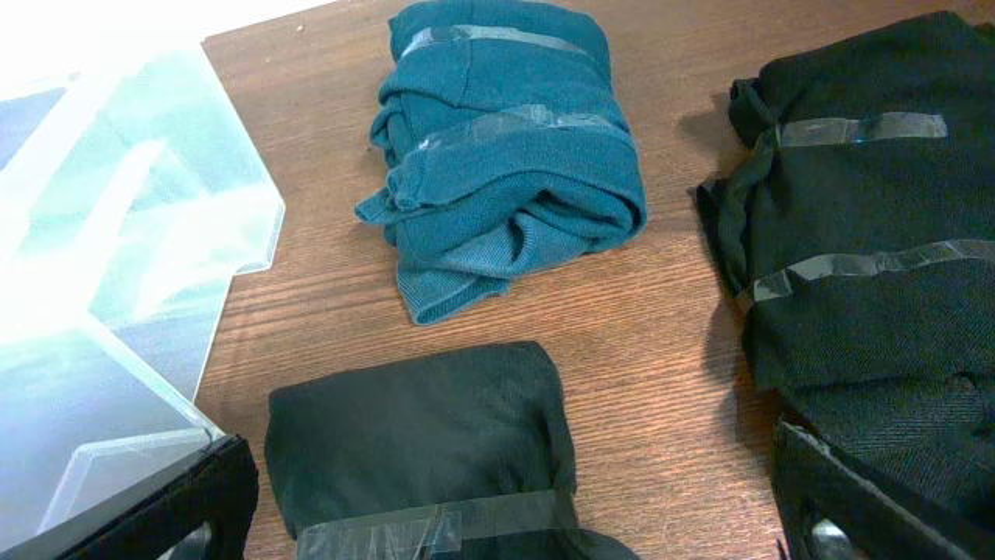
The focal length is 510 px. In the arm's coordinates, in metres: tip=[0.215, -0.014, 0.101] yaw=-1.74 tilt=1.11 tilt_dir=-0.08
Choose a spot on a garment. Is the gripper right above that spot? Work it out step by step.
Garment: pixel (513, 195)
Where the gripper would land: (536, 545)
Error right in the image ≈ -0.002 m
Error up in the image ≈ 0.136 m
Image right, in the arm's axes = (cos(yaw), sin(yaw)) = (cos(-1.74), sin(-1.74)) = (-0.168, -0.986)
Image up, in the arm's axes = (-sin(yaw), cos(yaw)) = (0.986, -0.168)
Move = error right × image right + error up × image up = -0.002 × (-0.168, -0.986) + 0.136 × (0.986, -0.168) = (0.134, -0.021) m
Target = tip + move = (0.215, -0.014) + (0.134, -0.021) = (0.349, -0.035) m
Length of the move = √(0.134² + (-0.021)²) = 0.136 m
Lined up (within 0.02 m)? 0.136 ≥ 0.02, so no
